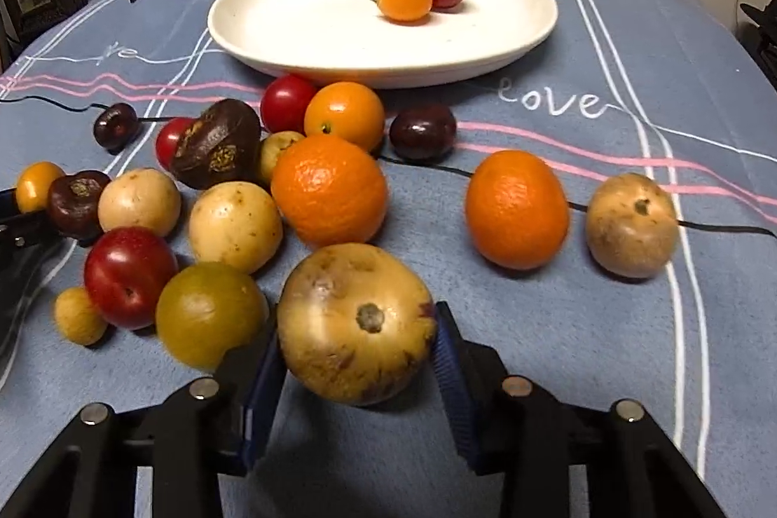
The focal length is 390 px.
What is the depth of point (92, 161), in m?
0.210
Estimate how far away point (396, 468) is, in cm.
10.4
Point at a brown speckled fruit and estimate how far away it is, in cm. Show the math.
Position in the image: (355, 321)
Endpoints: (278, 305), (432, 343)
Size in the image = sqrt((432 - 278)^2 + (343 - 305)^2) = 159 px
Actual size ≈ 4.2 cm
Depth = focal length * actual size / size in the image = 390 * 4.2 / 159 = 10.3 cm
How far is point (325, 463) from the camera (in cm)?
10.6
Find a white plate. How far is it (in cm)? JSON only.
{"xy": [304, 47], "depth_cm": 24.7}
